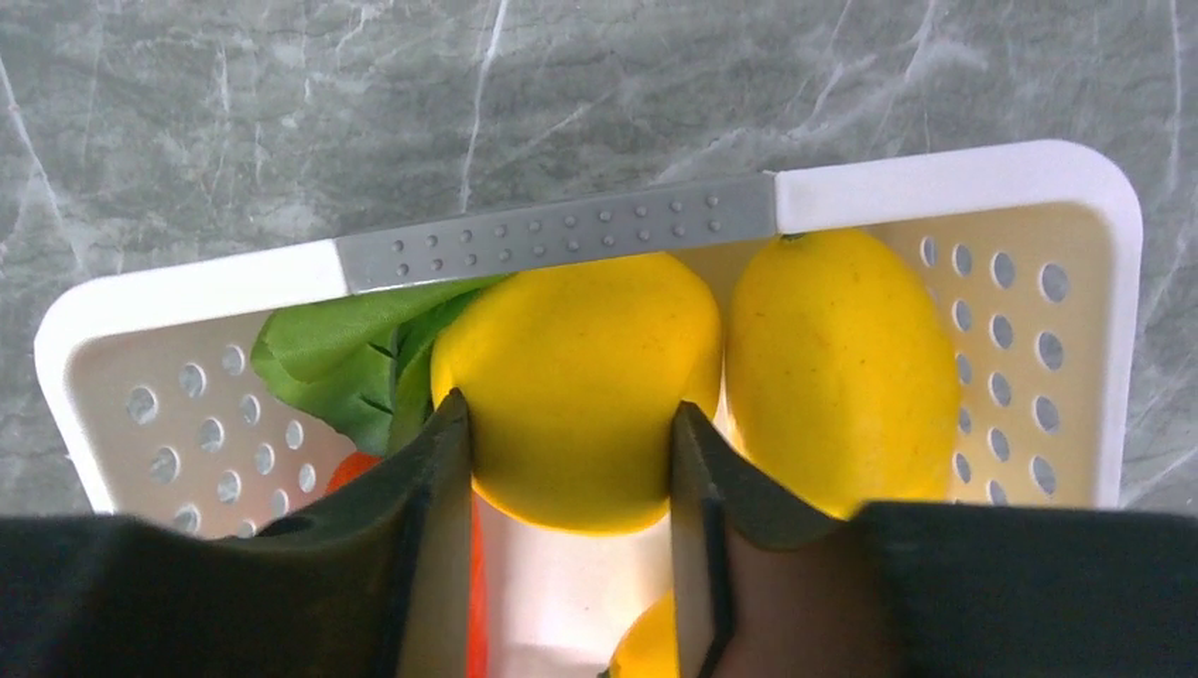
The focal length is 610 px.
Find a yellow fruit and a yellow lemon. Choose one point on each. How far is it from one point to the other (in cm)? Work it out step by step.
Yellow fruit: at (842, 363), depth ~ 13.9 cm
Yellow lemon: at (646, 650), depth ~ 18.2 cm
Difference across the image ~ 9.7 cm
Depth difference = 18.2 - 13.9 = 4.3 cm
Distance = sqrt(difference across the image**2 + depth difference**2) = sqrt(9.7**2 + 4.3**2) = 10.6 cm
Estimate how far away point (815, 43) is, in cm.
17.7
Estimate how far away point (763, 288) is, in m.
0.146
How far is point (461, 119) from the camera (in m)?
0.183
